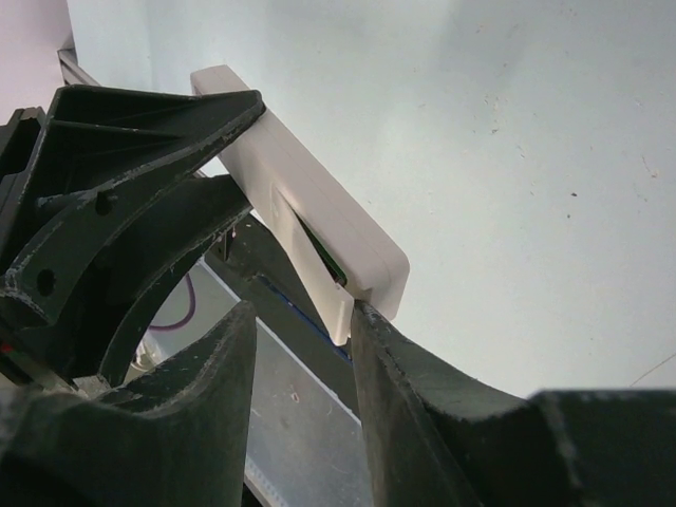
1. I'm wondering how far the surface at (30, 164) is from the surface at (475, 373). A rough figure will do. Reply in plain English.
I get 280 mm.
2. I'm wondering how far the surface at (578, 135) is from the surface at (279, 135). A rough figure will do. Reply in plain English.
I get 135 mm.
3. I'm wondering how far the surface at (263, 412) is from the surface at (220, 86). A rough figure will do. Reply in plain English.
I get 489 mm.
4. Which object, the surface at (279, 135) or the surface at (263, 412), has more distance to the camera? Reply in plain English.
The surface at (263, 412) is deeper.
